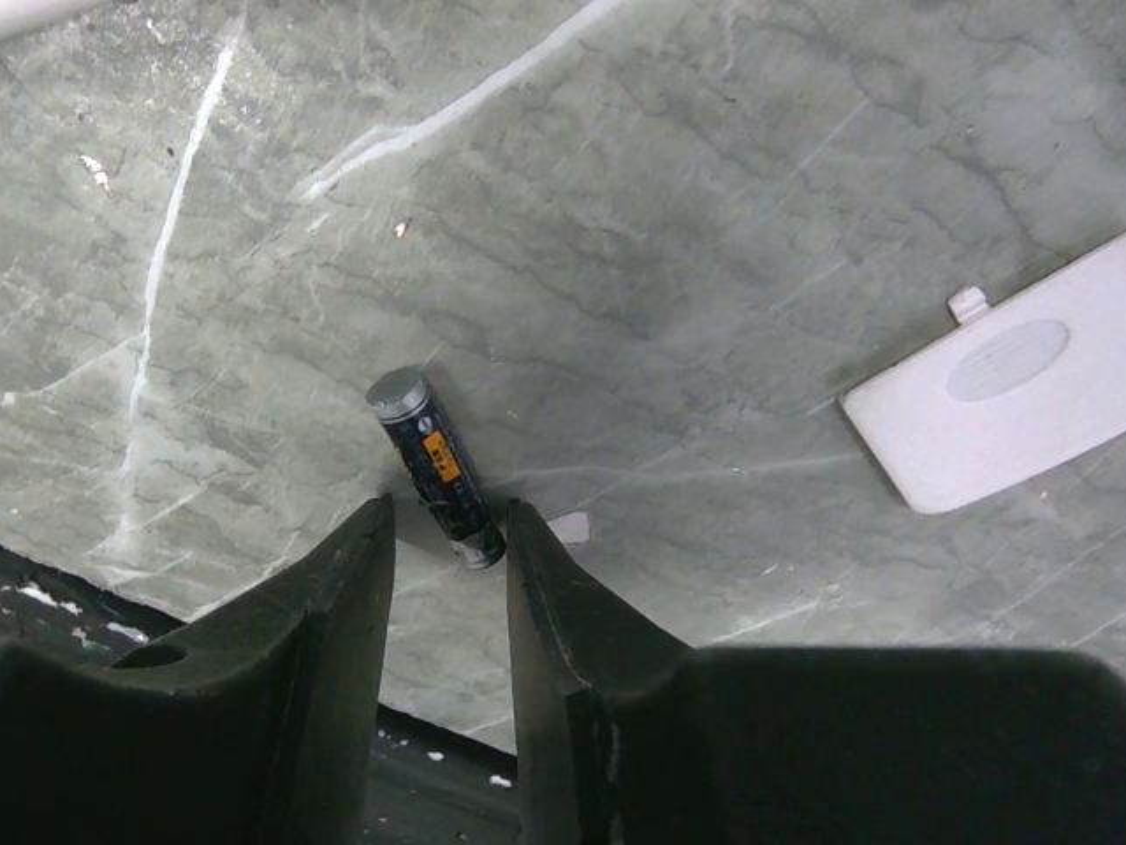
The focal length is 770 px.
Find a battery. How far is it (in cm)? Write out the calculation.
Pixel: (403, 400)
Opposite edges: (414, 482), (465, 454)
Apparent span = √((465 - 414)² + (482 - 454)²) = 58 px
Physical span ≈ 1.0 cm
Depth = focal length × physical span / apparent span = 770 × 1.0 / 58 = 13.3 cm
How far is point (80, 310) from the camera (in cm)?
12.7
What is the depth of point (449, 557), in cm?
15.8
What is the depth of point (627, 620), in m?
0.087
